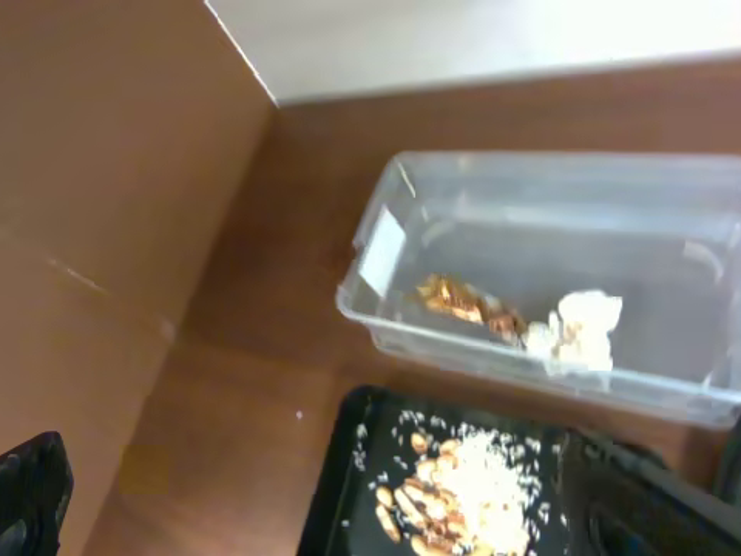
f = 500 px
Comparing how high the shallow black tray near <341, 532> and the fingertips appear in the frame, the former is lower.
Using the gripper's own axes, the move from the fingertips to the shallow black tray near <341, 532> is 2.4 centimetres right, 35.1 centimetres down and 24.9 centimetres forward.
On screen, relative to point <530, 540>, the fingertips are higher.
